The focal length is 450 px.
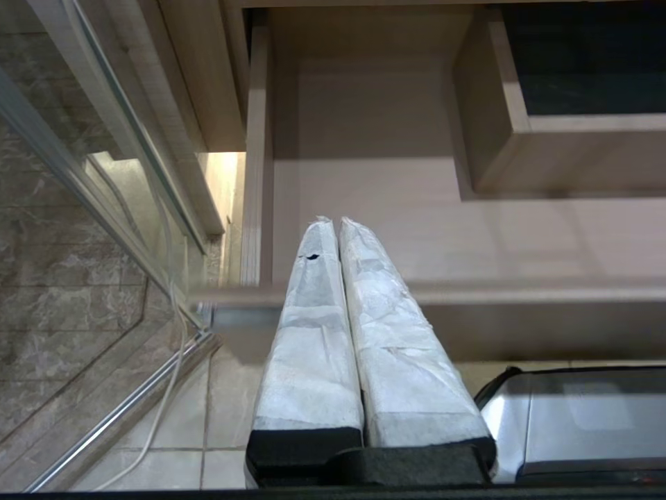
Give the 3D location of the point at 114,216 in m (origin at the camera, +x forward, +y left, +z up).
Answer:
(0.377, 0.193, 0.029)

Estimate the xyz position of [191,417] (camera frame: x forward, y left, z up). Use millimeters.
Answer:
(670, 221, -261)

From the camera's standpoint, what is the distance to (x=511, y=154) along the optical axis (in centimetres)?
49.2

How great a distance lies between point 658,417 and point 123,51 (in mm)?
647

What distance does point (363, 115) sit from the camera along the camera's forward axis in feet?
2.010

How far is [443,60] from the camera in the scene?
2.068ft

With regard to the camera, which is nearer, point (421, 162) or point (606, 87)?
point (421, 162)

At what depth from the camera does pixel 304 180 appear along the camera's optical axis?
1.857 ft

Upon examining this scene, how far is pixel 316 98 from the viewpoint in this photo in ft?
2.038

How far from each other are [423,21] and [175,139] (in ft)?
1.124

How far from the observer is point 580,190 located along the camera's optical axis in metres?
0.566

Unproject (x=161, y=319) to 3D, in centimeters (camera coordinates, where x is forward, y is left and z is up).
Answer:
(71.2, 28.4, -11.7)

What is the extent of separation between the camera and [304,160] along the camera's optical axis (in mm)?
578

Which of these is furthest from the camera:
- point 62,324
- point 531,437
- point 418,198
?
point 62,324

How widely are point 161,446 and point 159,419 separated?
1.60 inches

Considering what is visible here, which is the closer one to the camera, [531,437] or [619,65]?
[531,437]

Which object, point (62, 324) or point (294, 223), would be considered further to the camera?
point (62, 324)

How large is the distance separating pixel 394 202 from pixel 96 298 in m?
0.520

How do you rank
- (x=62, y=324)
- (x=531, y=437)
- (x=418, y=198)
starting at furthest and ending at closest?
(x=62, y=324), (x=418, y=198), (x=531, y=437)

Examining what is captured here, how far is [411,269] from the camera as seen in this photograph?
524 millimetres

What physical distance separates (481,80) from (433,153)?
0.330ft

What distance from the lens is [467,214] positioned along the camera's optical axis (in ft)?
1.829

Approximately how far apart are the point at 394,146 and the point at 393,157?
0.017m
